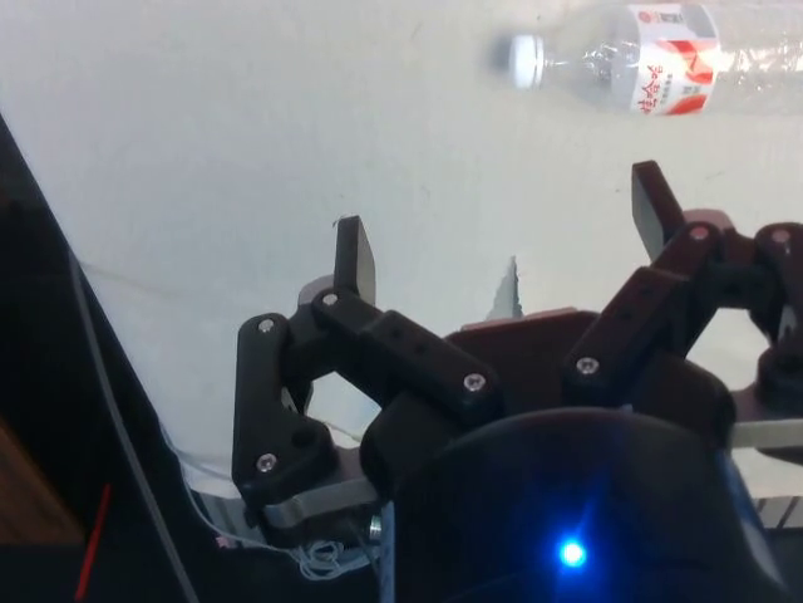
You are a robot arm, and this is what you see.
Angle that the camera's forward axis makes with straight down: 45°
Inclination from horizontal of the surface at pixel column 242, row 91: 0°
